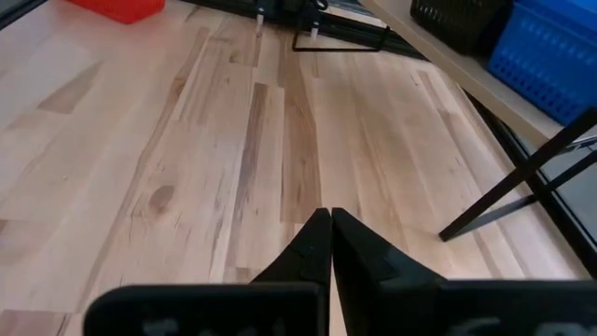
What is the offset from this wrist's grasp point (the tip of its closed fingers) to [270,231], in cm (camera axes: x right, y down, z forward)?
(-4.2, 3.9, 17.2)

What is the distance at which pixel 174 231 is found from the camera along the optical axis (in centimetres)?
25.7

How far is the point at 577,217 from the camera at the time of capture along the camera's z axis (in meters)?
0.384

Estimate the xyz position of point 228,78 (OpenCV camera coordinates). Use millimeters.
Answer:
(-108, -128, 429)

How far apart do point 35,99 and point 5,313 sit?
0.738 ft

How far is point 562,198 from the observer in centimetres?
40.5

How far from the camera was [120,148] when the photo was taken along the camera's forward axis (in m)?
0.301

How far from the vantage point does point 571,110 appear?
23.4cm

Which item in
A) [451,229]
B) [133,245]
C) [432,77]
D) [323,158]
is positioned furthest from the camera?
[432,77]

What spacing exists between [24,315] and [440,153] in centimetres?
46.2

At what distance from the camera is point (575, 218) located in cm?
38.4

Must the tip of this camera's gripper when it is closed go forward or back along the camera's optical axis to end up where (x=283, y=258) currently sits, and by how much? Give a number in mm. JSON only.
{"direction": "back", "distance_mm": 40}

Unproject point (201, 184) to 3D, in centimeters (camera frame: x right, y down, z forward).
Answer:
(-10.1, 1.4, 29.7)

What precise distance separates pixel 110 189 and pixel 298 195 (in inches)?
6.87

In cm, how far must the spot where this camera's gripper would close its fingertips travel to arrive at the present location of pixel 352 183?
24.6

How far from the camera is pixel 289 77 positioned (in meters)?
0.473

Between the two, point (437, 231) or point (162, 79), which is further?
point (162, 79)

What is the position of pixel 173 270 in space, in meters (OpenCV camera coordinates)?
(-0.102, 0.079, 0.236)

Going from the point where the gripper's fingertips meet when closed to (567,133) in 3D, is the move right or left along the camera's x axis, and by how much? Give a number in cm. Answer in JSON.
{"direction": "right", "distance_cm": 17.3}

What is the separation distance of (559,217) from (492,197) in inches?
8.37

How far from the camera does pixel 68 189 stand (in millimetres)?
258

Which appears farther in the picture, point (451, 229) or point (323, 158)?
point (323, 158)

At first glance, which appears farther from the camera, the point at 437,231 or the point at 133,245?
the point at 437,231

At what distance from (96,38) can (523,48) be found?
50.5 cm

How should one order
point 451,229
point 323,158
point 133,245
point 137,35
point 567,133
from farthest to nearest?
point 137,35
point 323,158
point 451,229
point 133,245
point 567,133

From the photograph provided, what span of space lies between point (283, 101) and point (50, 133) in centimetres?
26.2

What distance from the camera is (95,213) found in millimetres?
250
